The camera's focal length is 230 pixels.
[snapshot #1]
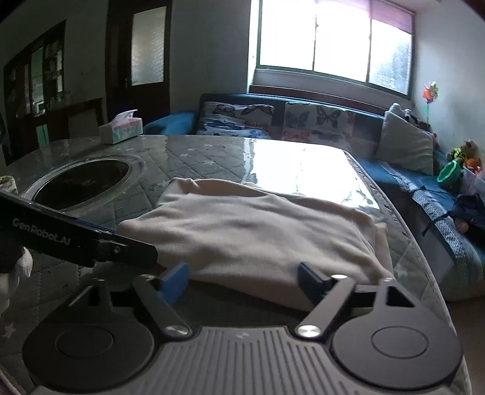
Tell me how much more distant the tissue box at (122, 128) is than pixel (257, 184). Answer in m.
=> ~0.20 m
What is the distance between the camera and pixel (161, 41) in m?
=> ~1.96 m
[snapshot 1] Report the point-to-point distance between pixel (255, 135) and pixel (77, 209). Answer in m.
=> ~1.54 m
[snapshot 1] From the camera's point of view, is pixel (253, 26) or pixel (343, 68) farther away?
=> pixel (343, 68)
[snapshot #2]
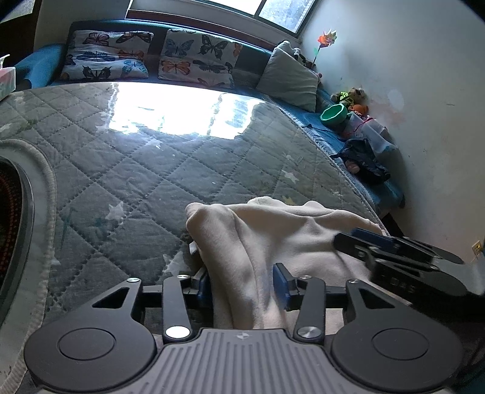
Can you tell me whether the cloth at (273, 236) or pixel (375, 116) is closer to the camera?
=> the cloth at (273, 236)
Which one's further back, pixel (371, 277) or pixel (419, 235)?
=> pixel (419, 235)
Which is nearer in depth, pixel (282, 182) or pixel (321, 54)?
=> pixel (282, 182)
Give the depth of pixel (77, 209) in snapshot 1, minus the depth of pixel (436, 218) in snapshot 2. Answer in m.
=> -0.99 m
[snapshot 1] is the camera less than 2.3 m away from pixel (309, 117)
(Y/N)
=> Y
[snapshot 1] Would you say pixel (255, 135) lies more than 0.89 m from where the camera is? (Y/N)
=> Y
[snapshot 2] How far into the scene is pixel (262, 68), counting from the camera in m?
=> ~1.72 m
